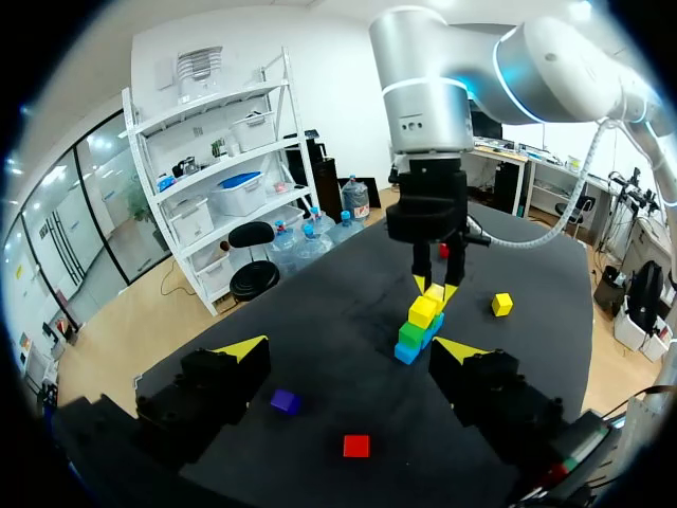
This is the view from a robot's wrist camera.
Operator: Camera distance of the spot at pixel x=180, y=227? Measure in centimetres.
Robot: approximately 108.3 cm
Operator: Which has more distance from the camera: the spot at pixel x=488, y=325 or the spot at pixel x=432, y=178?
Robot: the spot at pixel x=488, y=325
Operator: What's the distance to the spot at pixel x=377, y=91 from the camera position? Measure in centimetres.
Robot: approximately 210.6 cm
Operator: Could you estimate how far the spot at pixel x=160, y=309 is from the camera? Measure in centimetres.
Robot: approximately 154.3 cm
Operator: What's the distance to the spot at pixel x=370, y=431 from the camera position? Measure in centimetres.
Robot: approximately 23.4 cm
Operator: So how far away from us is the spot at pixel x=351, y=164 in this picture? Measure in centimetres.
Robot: approximately 238.1 cm
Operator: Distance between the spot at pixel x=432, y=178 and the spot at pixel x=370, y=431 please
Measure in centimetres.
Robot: approximately 32.4 cm
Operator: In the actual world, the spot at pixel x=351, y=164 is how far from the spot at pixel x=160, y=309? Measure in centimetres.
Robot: approximately 257.3 cm
